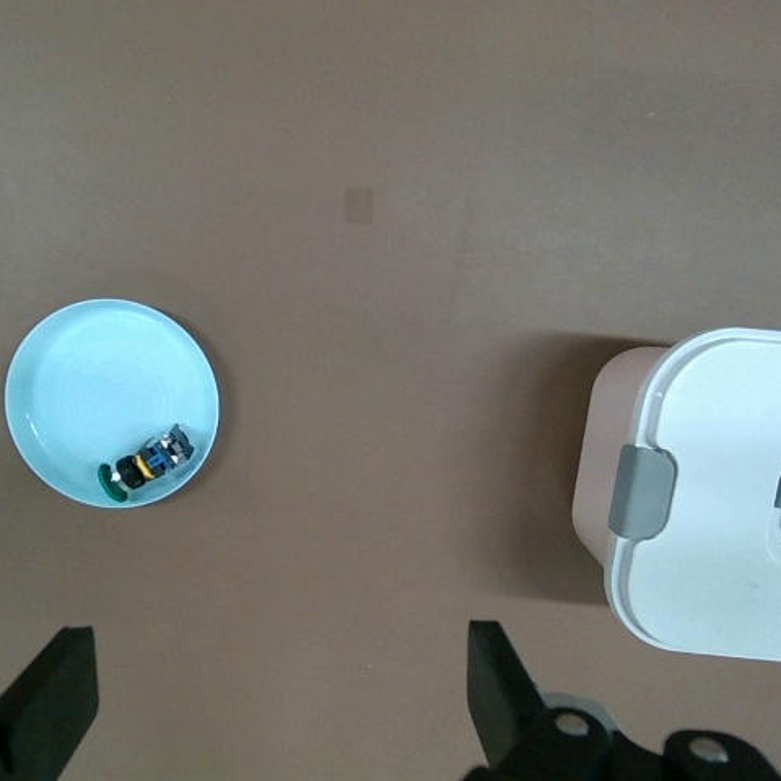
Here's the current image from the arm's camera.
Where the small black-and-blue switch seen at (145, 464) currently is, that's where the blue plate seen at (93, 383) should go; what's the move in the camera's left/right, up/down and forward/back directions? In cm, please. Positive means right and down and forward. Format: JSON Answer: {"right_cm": 5.4, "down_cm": 7.0, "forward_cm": -2.5}
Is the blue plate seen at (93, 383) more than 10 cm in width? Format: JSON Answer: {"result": true}
